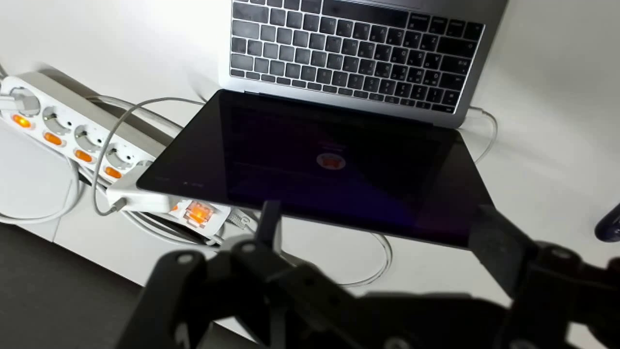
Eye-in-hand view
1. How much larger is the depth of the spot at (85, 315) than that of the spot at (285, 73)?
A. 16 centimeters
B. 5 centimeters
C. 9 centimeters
A. 16 centimeters
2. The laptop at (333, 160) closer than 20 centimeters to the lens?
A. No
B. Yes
A. No
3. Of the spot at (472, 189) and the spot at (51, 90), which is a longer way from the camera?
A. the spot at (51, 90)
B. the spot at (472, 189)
A. the spot at (51, 90)
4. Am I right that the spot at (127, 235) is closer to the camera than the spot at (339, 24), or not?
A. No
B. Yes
A. No
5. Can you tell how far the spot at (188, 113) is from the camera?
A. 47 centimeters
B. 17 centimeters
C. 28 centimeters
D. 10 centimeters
A. 47 centimeters
